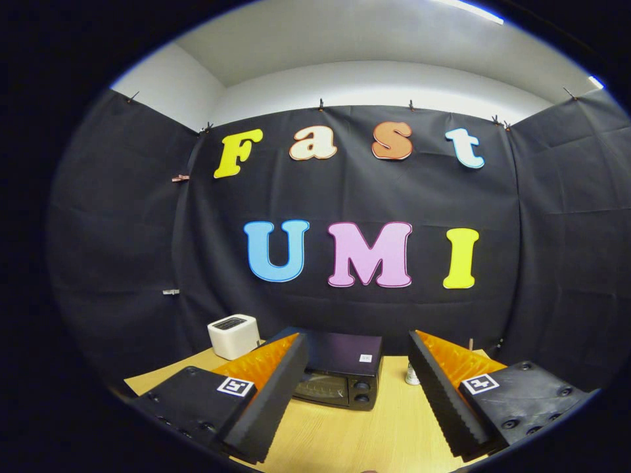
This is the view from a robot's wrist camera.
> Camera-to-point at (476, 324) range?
About 0.758 meters
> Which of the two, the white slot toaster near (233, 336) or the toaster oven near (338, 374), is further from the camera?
The white slot toaster
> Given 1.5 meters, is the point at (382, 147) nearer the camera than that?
Yes
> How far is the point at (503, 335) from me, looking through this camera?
About 0.706 meters
